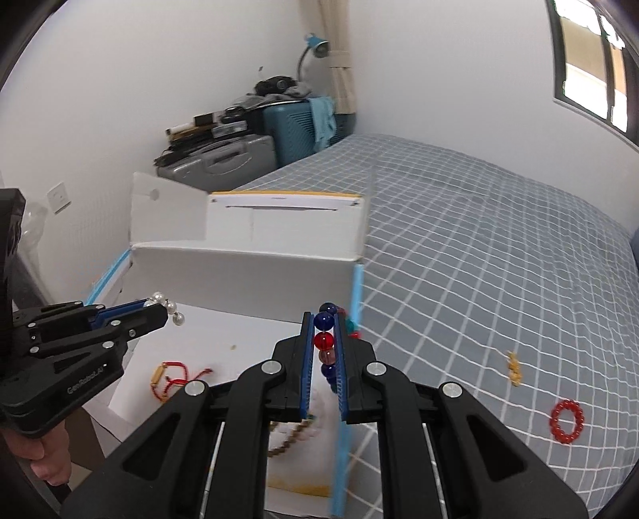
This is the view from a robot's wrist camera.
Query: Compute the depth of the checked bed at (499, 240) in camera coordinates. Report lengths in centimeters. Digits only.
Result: 51
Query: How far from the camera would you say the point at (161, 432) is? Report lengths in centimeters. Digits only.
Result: 4
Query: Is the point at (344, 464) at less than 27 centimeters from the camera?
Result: yes
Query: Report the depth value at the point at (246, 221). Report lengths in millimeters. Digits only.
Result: 498
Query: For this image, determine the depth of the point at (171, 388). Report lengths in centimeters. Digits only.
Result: 24
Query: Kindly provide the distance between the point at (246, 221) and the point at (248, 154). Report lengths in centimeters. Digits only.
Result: 47
